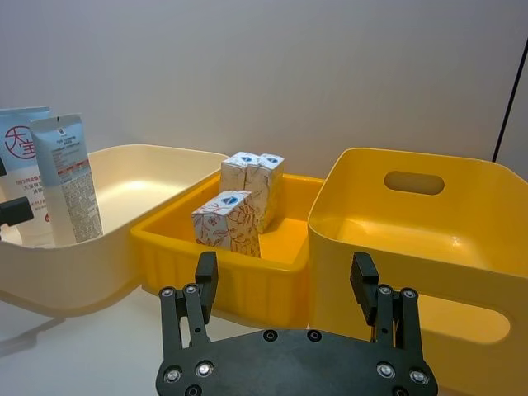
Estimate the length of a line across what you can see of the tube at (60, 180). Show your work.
True size ≈ 5.1 cm
Edge pixels: (43, 184), (90, 175)
Apparent size = √((90 - 43)² + (184 - 175)²) = 48 px
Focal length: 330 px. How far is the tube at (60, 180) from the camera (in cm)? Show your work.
Distance from the camera = focal length · true size / apparent size = 330 · 5.1 / 48 = 35.1 cm
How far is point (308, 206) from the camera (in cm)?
49.1
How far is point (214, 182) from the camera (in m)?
0.458
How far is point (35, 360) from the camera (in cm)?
26.4
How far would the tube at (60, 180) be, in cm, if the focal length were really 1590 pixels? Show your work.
Distance from the camera = focal length · true size / apparent size = 1590 · 5.1 / 48 = 168.9 cm
